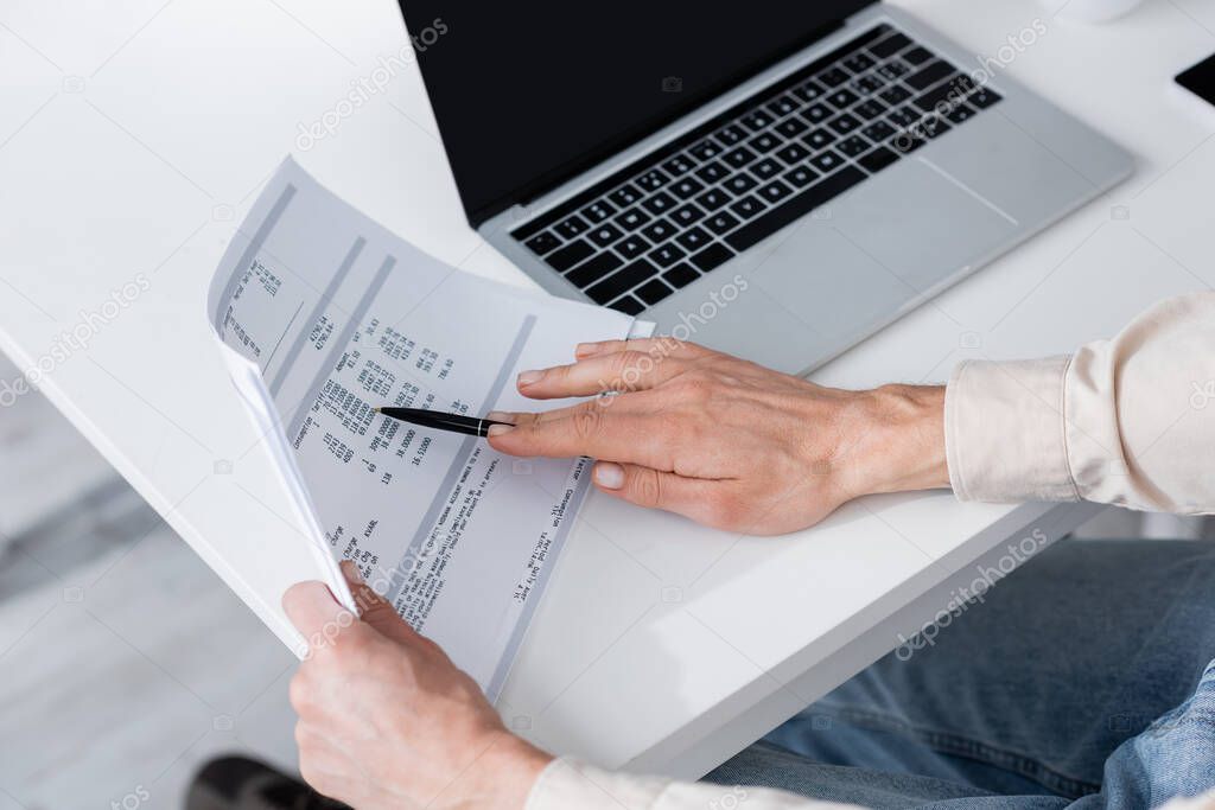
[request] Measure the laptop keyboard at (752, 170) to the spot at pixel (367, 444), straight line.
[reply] 12.1 inches.
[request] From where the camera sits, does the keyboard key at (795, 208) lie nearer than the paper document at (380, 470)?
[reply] No.
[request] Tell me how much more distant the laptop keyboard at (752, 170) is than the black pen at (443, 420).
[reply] 5.9 inches.
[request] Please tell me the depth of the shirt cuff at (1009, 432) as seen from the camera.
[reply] 38.5 inches.
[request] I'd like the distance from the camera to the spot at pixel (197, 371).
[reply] 41.3 inches.
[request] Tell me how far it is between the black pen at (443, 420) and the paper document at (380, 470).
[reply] 1.8 inches.
